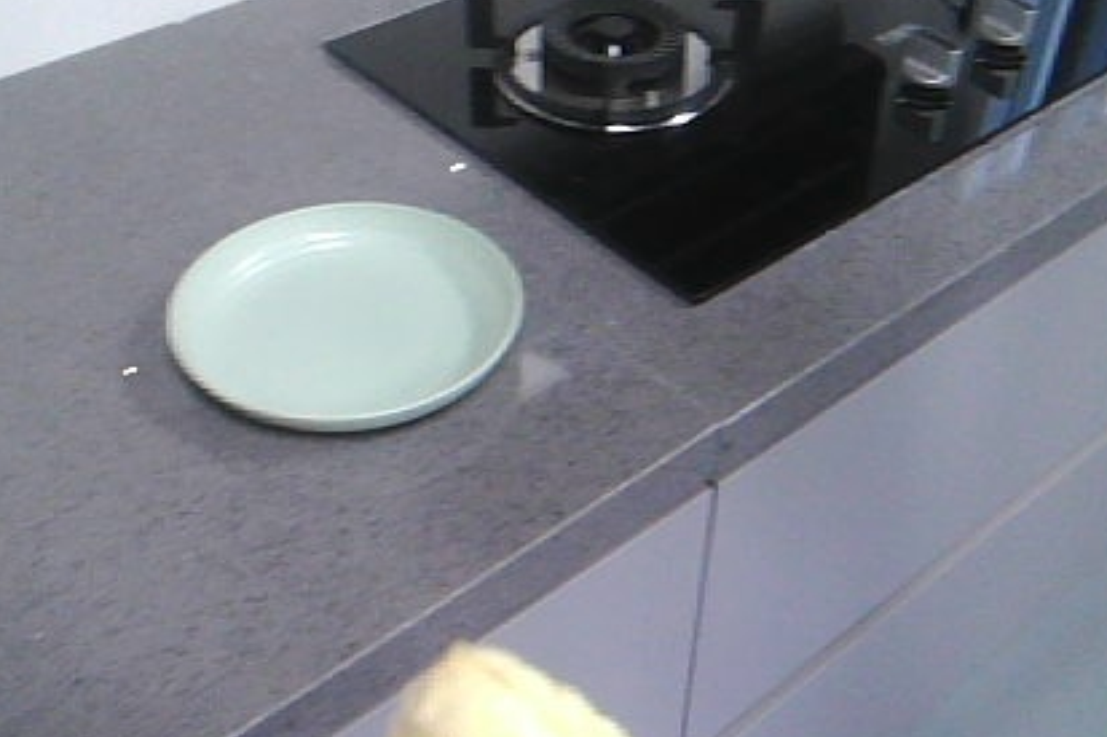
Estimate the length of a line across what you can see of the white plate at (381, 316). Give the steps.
Real size ≈ 19.8 cm
Edge pixels: (167, 316), (521, 316)
Size in the image = 521 - 167 = 354 px
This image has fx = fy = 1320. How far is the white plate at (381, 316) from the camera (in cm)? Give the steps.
Distance = focal length × real size / size in the image = 1320 × 19.8 / 354 = 73.8 cm
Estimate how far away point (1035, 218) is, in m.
0.900
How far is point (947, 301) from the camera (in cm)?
85.9
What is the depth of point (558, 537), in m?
0.690
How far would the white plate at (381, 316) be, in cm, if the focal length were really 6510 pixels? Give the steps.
Distance = focal length × real size / size in the image = 6510 × 19.8 / 354 = 364.1 cm
